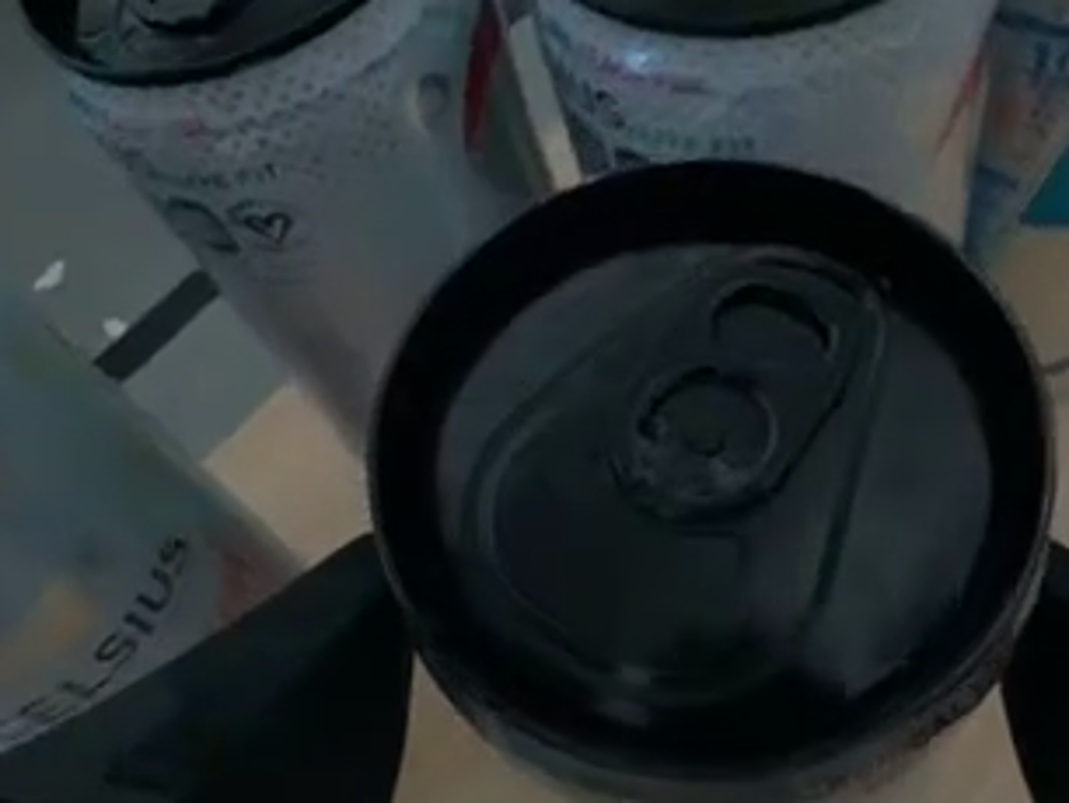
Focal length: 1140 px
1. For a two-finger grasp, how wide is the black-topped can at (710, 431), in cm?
5.2 centimeters
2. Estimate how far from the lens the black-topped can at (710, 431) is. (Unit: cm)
8.5 centimeters
